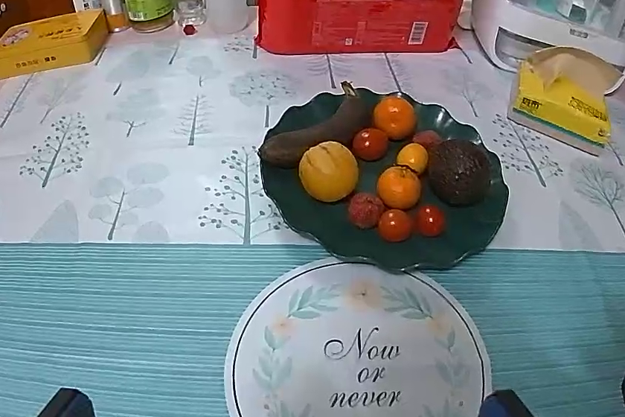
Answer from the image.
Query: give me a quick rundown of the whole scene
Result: A dark green wavy-edged plate of mixed fruit sits on a covered table, next to a round white mat with lettering on it. Behind it are a red pack, a yellow box, some jars and a white appliance, with an opened yellow tissue pack on the right. Dark gripper tips poke in at the bottom edge.
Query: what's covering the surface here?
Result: Tree-print cloth and a striped teal one
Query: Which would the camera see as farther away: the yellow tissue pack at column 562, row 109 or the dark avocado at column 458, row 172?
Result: The yellow tissue pack
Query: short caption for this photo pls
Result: Fruit plate beside a "Now or never" mat
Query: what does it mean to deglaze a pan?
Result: Loosening browned bits with liquid
